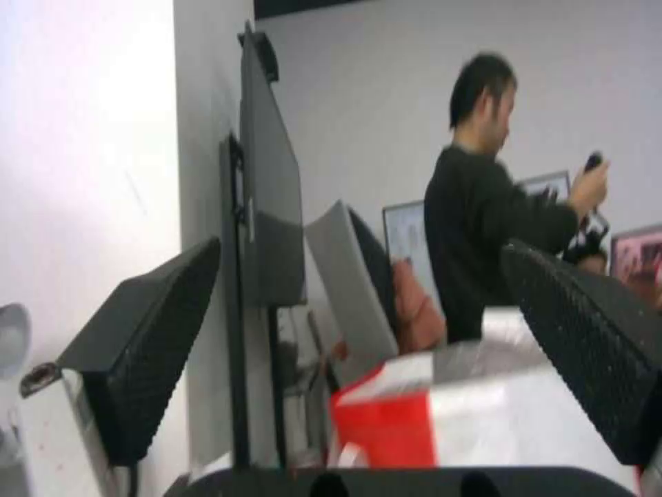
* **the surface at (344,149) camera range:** 352 centimeters.
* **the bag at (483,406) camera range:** 32 centimeters.
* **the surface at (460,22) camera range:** 347 centimeters.
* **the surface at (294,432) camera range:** 194 centimeters.
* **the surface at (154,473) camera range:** 85 centimeters.
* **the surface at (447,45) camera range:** 347 centimeters.
